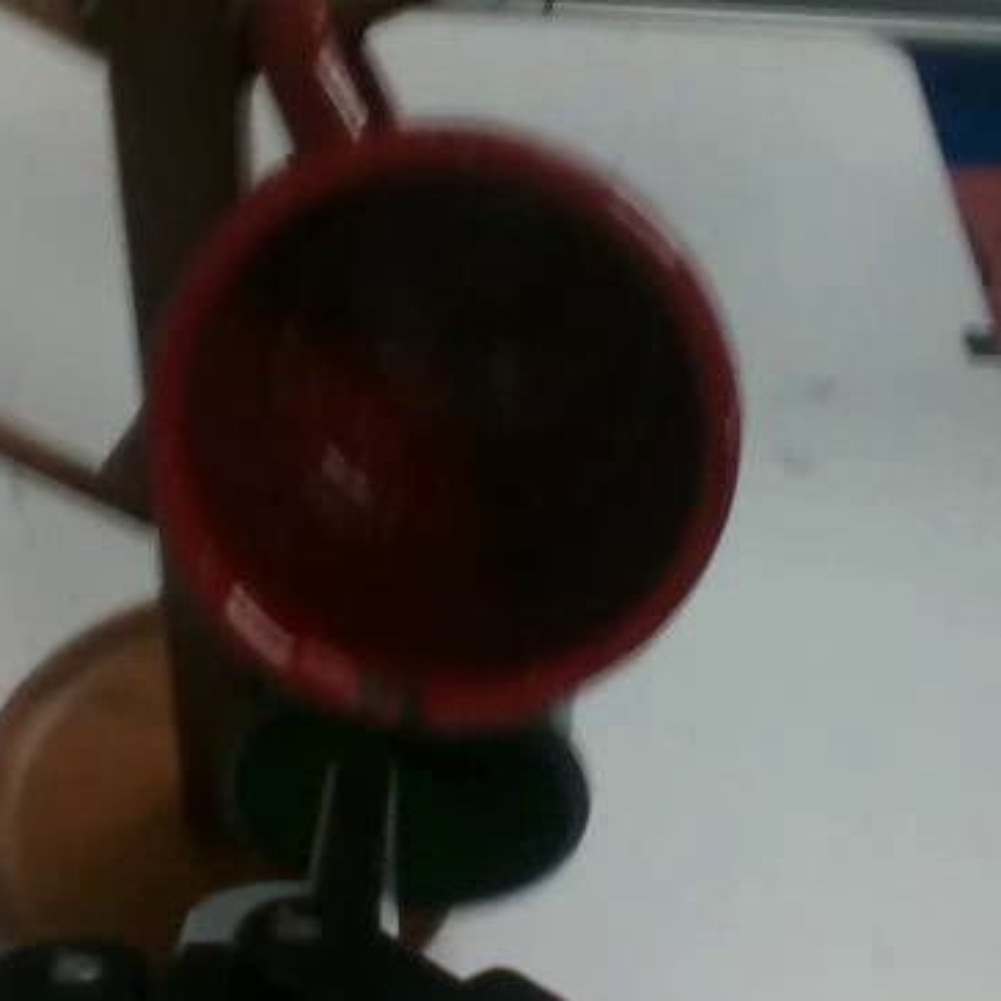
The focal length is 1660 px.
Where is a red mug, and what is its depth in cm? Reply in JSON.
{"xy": [449, 389], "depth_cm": 35.6}
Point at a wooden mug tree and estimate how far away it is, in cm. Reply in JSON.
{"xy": [100, 823], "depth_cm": 48.1}
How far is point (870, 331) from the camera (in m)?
0.665
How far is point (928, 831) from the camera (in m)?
0.516
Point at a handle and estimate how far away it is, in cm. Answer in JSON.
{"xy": [331, 100], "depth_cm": 27.7}
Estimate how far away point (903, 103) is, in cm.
76.6
